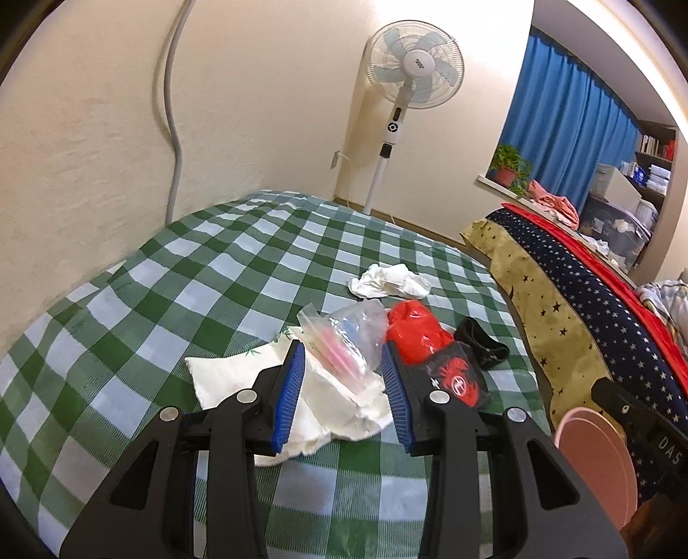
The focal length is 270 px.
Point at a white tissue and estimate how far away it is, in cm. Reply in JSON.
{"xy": [381, 280], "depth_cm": 29.2}
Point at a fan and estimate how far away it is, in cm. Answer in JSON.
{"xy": [414, 62], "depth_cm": 77.1}
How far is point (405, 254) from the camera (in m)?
0.411
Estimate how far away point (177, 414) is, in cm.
6.2
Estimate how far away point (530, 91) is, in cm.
133.4
